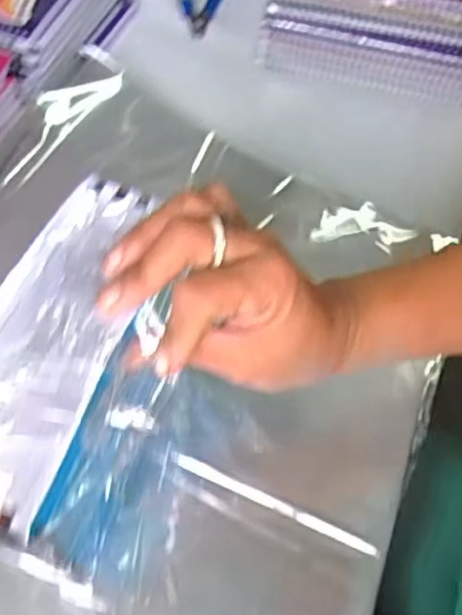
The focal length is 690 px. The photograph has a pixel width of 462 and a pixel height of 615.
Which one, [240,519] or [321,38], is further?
[321,38]

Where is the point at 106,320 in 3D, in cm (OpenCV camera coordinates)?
(-5.1, 0.5, 28.5)

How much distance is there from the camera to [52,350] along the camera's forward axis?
283 millimetres

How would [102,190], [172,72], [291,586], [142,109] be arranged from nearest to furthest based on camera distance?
[102,190]
[291,586]
[142,109]
[172,72]

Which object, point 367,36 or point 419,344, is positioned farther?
point 367,36

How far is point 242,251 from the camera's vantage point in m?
0.288

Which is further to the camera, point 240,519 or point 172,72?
point 172,72

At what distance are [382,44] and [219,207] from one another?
341mm

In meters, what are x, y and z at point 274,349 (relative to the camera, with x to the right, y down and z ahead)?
(0.019, 0.018, 0.301)

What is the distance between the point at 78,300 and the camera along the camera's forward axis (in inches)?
11.61

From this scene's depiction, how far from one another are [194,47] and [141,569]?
45.1 cm

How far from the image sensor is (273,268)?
286mm

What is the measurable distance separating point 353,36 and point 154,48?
0.603 ft

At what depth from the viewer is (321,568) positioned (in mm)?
445

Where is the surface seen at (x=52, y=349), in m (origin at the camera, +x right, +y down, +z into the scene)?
(-0.073, 0.017, 0.283)

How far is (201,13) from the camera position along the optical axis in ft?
2.129

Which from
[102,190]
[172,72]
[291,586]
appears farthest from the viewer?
[172,72]

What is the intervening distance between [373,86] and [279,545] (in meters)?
0.389

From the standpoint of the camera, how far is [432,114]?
0.609 metres

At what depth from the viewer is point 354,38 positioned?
56.8 cm

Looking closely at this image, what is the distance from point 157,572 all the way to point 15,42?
38.5 cm

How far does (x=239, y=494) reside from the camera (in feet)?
1.510

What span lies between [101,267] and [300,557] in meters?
0.247
